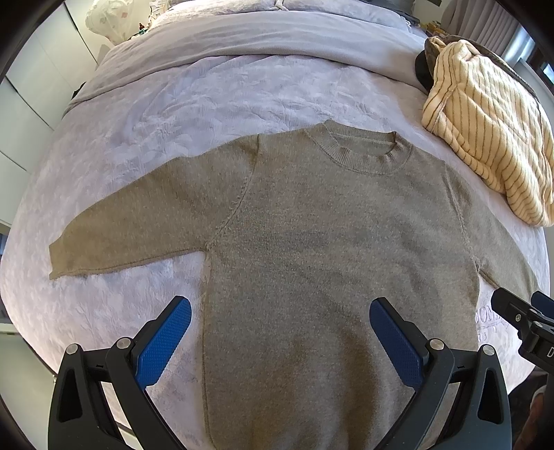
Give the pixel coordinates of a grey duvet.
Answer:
(260, 38)

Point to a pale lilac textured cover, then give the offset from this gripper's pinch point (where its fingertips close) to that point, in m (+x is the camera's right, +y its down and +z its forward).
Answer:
(156, 121), offset (-0.238, -0.254, 0.197)

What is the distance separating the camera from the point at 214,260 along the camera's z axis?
0.833ft

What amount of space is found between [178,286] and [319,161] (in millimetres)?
254

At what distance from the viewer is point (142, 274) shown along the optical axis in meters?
0.253

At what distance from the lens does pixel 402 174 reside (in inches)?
10.90

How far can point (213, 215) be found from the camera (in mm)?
269

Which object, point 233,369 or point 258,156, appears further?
point 258,156

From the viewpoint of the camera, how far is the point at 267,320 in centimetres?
23.0

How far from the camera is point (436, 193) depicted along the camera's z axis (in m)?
0.265

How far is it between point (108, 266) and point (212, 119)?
296 millimetres

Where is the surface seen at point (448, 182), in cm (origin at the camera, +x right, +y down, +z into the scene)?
(28.7, -8.5, 26.8)

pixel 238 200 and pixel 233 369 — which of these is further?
pixel 238 200

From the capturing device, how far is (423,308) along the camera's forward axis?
220mm

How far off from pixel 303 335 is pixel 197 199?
0.718 feet

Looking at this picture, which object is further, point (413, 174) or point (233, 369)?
point (413, 174)

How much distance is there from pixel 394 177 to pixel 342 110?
15.4cm

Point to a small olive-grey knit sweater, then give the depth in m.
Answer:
[312, 249], 0.254 m

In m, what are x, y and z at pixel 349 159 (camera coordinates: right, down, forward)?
(0.104, -0.109, 0.286)

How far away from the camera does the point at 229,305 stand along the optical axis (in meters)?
0.235
